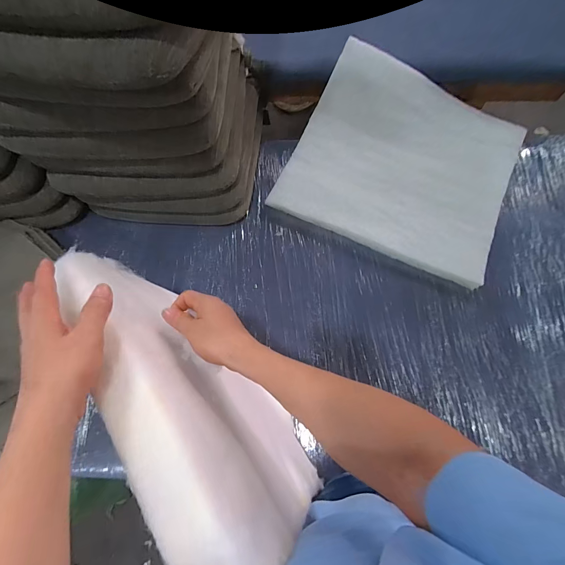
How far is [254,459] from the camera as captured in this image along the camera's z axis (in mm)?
419

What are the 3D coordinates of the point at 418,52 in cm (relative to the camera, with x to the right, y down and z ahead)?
(42.4, -71.7, 99.5)

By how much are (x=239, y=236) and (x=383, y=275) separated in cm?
38.1

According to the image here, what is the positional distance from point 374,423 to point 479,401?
19.31 inches

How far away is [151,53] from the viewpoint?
0.39 meters

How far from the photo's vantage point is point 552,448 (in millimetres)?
629

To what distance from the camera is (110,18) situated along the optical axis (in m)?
0.36

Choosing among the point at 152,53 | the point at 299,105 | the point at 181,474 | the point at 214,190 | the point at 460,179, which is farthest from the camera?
the point at 299,105

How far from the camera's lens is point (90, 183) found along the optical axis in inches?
28.48

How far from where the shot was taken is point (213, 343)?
1.293 feet

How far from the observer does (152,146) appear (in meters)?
0.61

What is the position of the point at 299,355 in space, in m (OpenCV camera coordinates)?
(0.039, 0.168, 0.731)

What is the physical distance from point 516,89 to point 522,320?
25.98 inches

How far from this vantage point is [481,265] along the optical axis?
0.75 metres

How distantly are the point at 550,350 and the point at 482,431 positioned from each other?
241 mm

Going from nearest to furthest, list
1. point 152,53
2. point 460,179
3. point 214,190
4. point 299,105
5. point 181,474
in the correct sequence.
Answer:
point 181,474
point 152,53
point 214,190
point 460,179
point 299,105

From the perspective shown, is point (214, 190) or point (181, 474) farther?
point (214, 190)

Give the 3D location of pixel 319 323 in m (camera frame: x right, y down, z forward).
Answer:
(0.086, 0.096, 0.747)

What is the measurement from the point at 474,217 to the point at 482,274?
146 mm

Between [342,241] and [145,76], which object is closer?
[145,76]

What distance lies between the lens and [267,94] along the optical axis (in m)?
0.94

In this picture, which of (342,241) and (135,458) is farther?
(342,241)

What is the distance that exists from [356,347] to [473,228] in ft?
1.34
